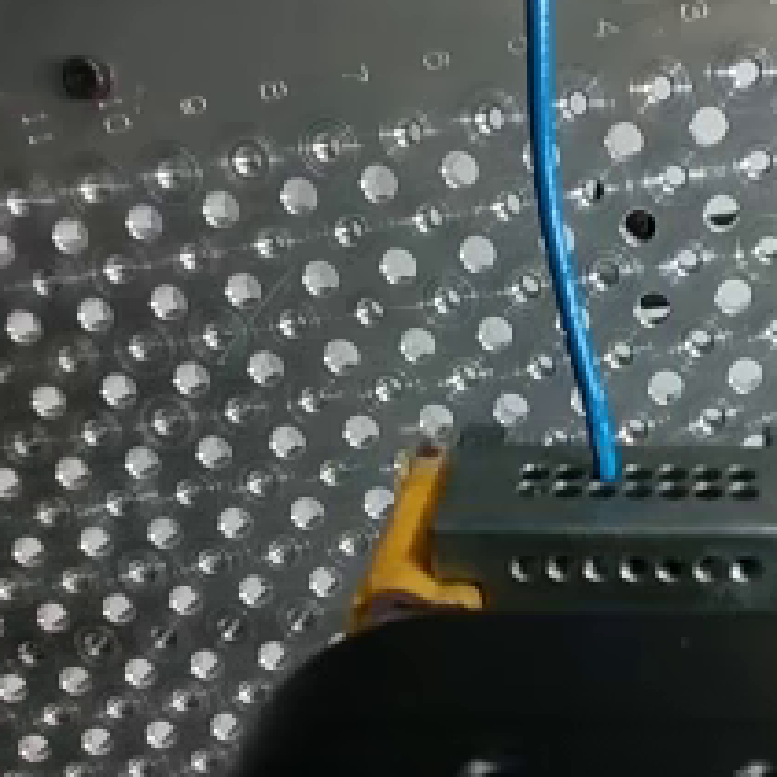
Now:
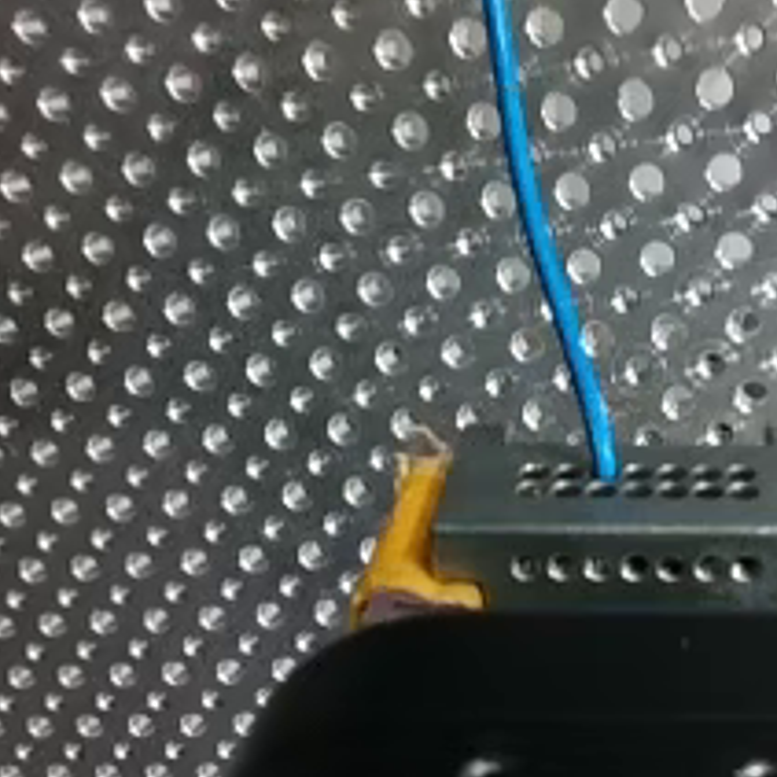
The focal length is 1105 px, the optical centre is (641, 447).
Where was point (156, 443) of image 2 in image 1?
out of view
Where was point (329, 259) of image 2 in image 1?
out of view
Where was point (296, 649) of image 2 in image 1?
out of view
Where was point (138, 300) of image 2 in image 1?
out of view
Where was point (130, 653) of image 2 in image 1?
out of view
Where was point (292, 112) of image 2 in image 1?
out of view
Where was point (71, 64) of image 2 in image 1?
out of view
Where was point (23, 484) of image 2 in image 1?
out of view
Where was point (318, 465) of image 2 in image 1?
out of view
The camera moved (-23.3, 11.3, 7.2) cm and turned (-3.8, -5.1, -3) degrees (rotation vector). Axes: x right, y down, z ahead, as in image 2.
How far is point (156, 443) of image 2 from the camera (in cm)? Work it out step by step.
Same point in image 1: out of view, so can't triangulate
Estimated depth ≈ 33.5 cm
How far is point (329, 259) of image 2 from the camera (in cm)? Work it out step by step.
Same point in image 1: out of view, so can't triangulate
Estimated depth ≈ 30.4 cm
